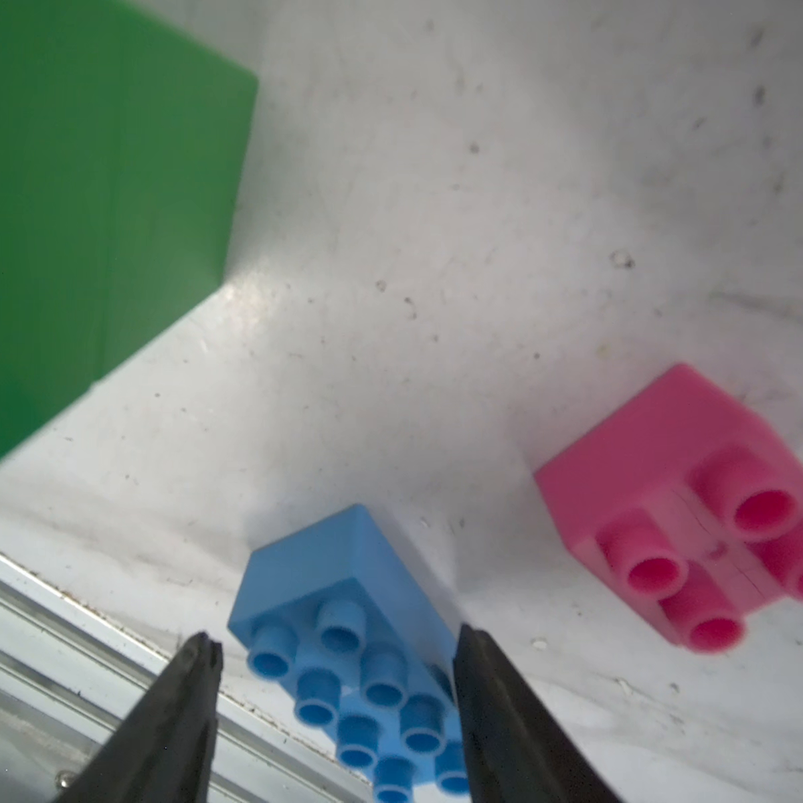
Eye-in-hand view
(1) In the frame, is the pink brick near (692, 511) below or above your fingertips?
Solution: In the frame, the pink brick near (692, 511) is above the fingertips.
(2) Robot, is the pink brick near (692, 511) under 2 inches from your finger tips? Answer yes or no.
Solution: no
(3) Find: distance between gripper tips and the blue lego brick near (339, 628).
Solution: That's about 13 millimeters.
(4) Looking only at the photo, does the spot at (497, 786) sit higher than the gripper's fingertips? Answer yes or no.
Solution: No.
